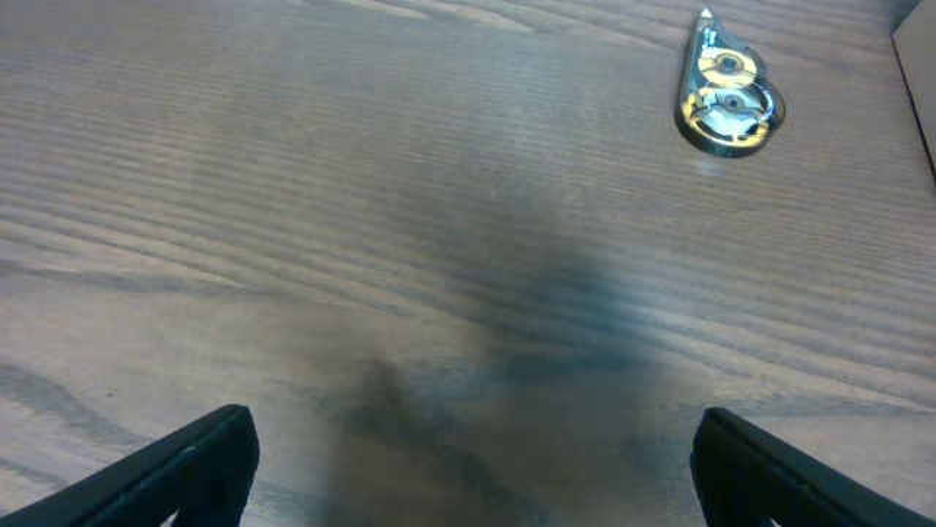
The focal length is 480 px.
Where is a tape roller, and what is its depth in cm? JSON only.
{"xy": [729, 104], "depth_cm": 22.5}
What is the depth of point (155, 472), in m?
0.07
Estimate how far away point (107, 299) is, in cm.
19.3
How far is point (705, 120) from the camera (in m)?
0.22
